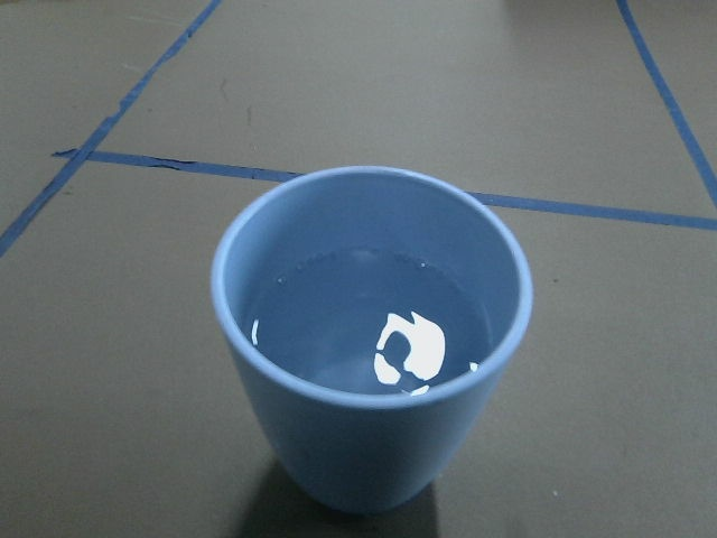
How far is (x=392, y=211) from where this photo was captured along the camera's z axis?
16.2 cm

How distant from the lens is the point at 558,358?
23.9 cm

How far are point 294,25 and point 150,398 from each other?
1.238 ft

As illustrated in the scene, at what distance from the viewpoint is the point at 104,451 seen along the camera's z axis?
0.201m

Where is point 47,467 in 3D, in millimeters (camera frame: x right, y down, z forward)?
(-119, 76, 196)

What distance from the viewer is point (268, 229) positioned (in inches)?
5.99

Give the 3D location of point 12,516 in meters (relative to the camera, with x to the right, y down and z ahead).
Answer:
(-0.124, 0.089, 0.184)

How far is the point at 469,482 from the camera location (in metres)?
0.199

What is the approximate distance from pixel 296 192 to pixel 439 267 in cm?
5.2

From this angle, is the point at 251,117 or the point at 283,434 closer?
the point at 283,434

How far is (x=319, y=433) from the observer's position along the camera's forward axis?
4.85 inches

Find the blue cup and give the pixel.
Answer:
[369,370]

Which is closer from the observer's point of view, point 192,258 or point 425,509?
point 425,509

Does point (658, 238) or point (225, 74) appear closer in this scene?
point (658, 238)

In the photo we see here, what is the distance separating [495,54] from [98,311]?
0.375 meters

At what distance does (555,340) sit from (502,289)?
4.75 inches

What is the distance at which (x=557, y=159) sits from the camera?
344 mm

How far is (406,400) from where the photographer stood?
108 mm
